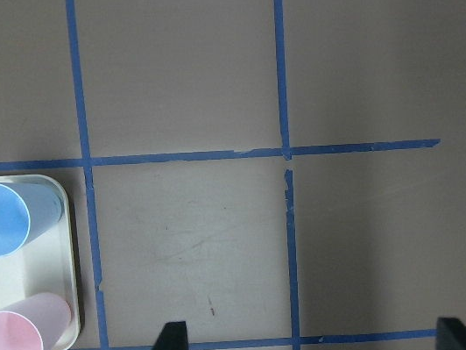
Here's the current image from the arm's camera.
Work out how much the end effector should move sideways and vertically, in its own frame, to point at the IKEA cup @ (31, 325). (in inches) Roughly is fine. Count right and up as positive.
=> [-12, -5]
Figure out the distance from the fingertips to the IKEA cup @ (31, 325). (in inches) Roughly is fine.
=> 17
